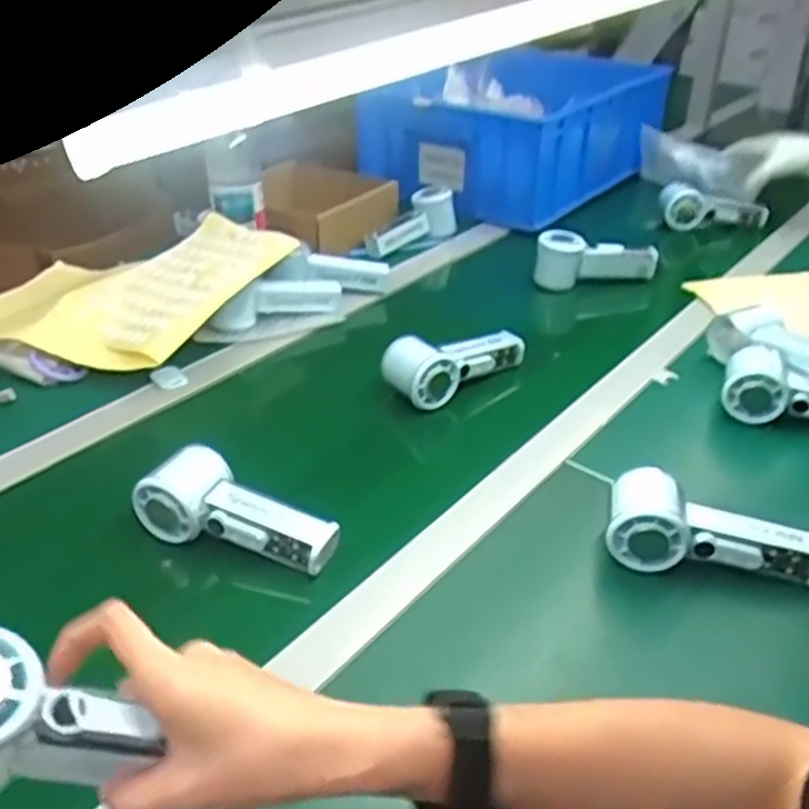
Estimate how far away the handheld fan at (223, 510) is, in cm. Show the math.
Endpoints: (148, 473), (318, 574)
Real span ~ 14.9 cm
Span in the image = sqrt((318 - 148)**2 + (574 - 473)**2) = 198 px
Focal length ~ 820 px
Depth = focal length * real span / span in the image = 820 * 14.9 / 198 = 61.7 cm
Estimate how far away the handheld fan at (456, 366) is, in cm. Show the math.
Endpoints: (380, 368), (523, 360)
Real span ~ 14.4 cm
Span in the image = sqrt((523 - 380)**2 + (368 - 360)**2) = 143 px
Depth = focal length * real span / span in the image = 820 * 14.4 / 143 = 82.6 cm
